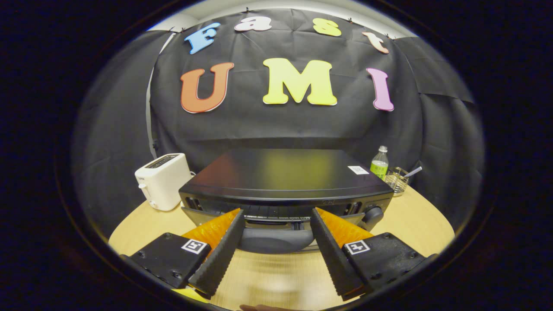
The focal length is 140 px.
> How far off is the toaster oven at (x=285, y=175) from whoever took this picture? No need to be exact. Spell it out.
twenty-two centimetres
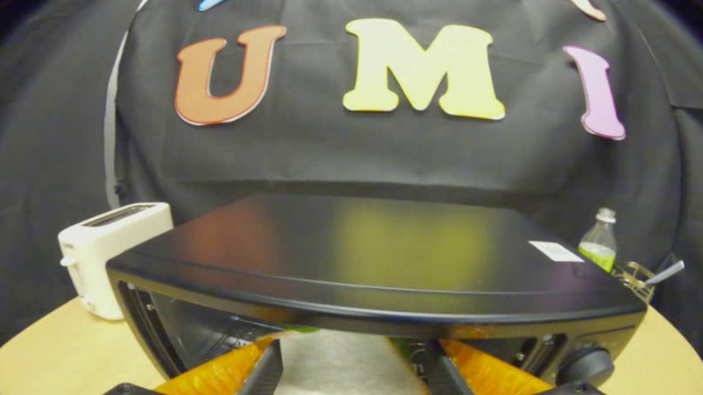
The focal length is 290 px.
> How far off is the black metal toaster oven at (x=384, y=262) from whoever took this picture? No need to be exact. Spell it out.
fourteen centimetres
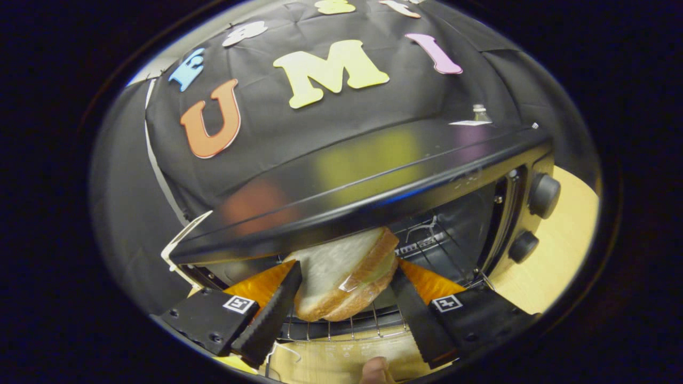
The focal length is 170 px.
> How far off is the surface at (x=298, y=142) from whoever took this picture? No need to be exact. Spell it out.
forty-eight centimetres
